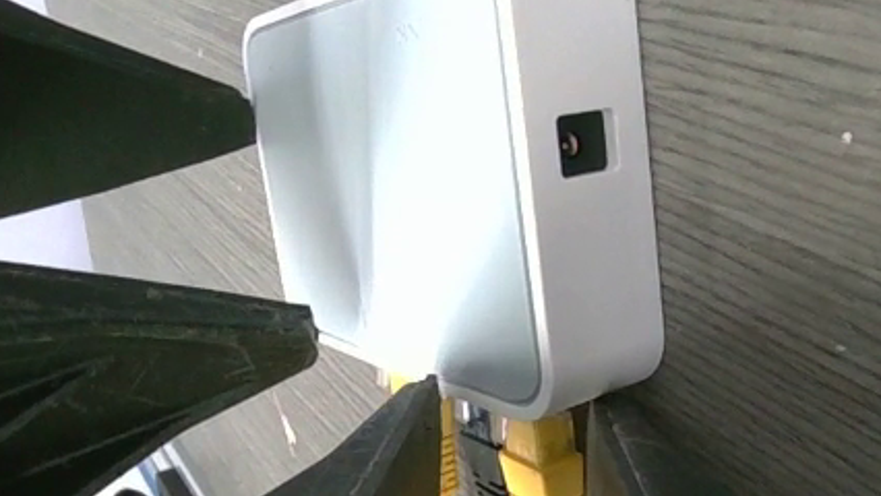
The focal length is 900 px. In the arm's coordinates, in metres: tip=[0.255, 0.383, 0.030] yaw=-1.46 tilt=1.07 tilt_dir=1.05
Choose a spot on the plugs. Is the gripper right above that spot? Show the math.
Plugs: pixel (544, 482)
Where the gripper would land: (503, 409)
Gap right in the image ≈ 0.009 m
Gap up in the image ≈ -0.010 m
Image right, in the arm's axes = (cos(yaw), sin(yaw)) = (cos(-1.46), sin(-1.46)) = (0.111, -0.994)
Image up, in the arm's axes = (-sin(yaw), cos(yaw)) = (0.994, 0.111)
Move = gap right × image right + gap up × image up = 0.009 × (0.111, -0.994) + (-0.010) × (0.994, 0.111) = (-0.009, -0.010) m
Target = tip + move = (0.255, 0.383) + (-0.009, -0.010) = (0.246, 0.373) m
Distance to move = √((-0.009)² + (-0.010)²) = 0.013 m
Lined up (within 0.02 m)? 0.013 < 0.02, so yes
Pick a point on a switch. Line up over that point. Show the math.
Switch: pixel (470, 162)
Where the gripper would land: (503, 409)
Gap right in the image ≈ 0.004 m
Gap up in the image ≈ 0.044 m
Image right, in the arm's axes = (cos(yaw), sin(yaw)) = (cos(-1.46), sin(-1.46)) = (0.111, -0.994)
Image up, in the arm's axes = (-sin(yaw), cos(yaw)) = (0.994, 0.111)
Move = gap right × image right + gap up × image up = 0.004 × (0.111, -0.994) + 0.044 × (0.994, 0.111) = (0.044, 0.001) m
Target = tip + move = (0.255, 0.383) + (0.044, 0.001) = (0.299, 0.384) m
Distance to move = √(0.044² + 0.001²) = 0.044 m
Lined up before the move (within 0.02 m)? 0.044 ≥ 0.02, so no
